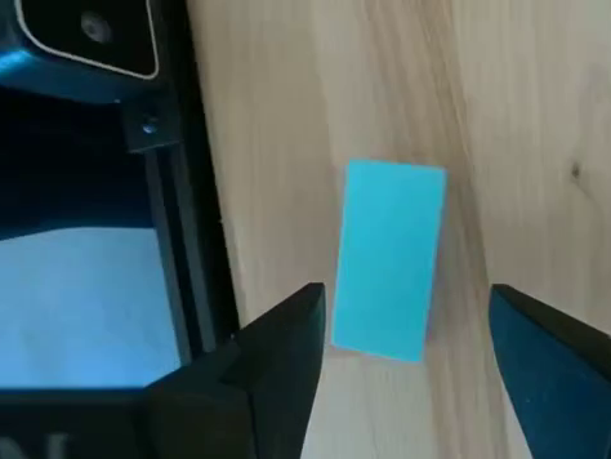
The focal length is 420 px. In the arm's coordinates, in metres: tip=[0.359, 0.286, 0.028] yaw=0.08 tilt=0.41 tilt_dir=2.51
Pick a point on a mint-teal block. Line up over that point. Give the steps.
Mint-teal block: pixel (391, 258)
Where the gripper would land: (421, 284)
Error right in the picture ≈ -0.009 m
Error up in the picture ≈ 0.008 m
Picture right, in the arm's axes = (cos(yaw), sin(yaw)) = (cos(0.08), sin(0.08)) = (0.997, 0.080)
Picture up, in the arm's axes = (-sin(yaw), cos(yaw)) = (-0.080, 0.997)
Move = error right × picture right + error up × picture up = -0.009 × (0.997, 0.080) + 0.008 × (-0.080, 0.997) = (-0.010, 0.007) m
Target = tip + move = (0.359, 0.286) + (-0.010, 0.007) = (0.349, 0.293) m
Distance to move = √((-0.010)² + 0.007²) = 0.012 m
Lined up before the move (within 0.02 m)? 0.012 < 0.02, so yes
